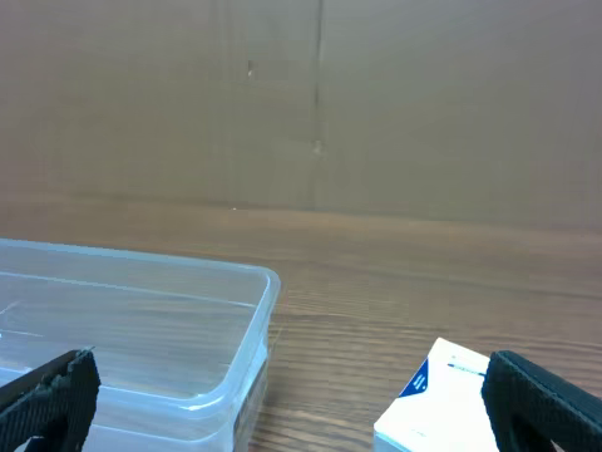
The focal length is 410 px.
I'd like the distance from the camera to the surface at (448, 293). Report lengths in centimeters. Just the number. 45.1
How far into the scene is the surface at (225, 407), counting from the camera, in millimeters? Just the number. 201
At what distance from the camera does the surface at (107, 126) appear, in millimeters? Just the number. 661
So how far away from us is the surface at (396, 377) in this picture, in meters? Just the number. 0.341
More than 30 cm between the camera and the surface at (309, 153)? yep
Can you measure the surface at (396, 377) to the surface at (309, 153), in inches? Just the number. 14.6
